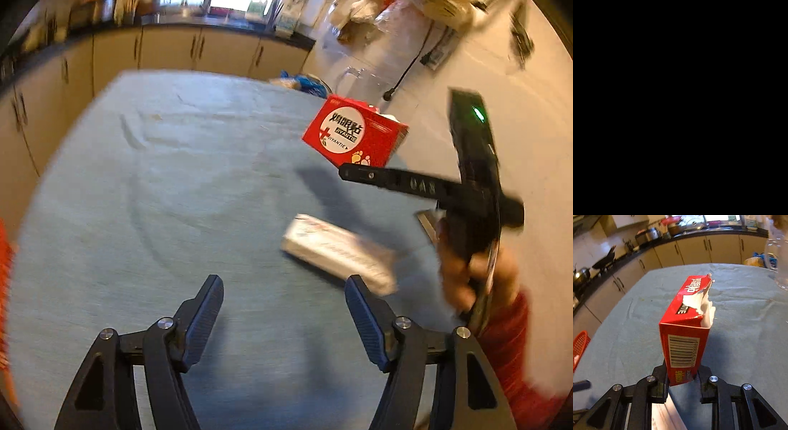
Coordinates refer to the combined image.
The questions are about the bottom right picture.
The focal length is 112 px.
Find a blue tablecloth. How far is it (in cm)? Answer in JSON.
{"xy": [755, 330], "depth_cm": 17.6}
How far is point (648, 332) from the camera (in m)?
0.249
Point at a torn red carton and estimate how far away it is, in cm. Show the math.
Pixel: (686, 328)
Edge pixels: (660, 320), (708, 335)
Size in the image = √((708 - 660)² + (335 - 320)²) = 50 px
True size ≈ 2.6 cm
Depth = focal length · true size / size in the image = 112 · 2.6 / 50 = 5.8 cm
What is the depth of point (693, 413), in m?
0.126
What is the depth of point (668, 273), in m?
0.425
